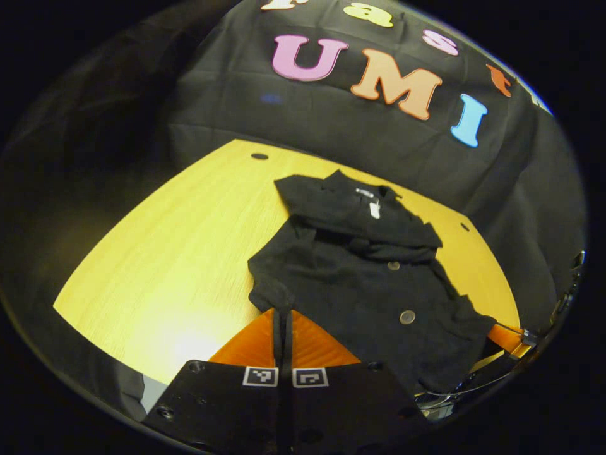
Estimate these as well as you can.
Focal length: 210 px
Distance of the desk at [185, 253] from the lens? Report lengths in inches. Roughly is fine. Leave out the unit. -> 9
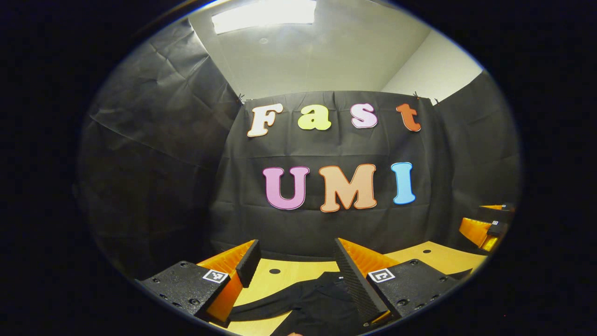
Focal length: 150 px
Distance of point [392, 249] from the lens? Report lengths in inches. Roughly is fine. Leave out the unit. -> 26
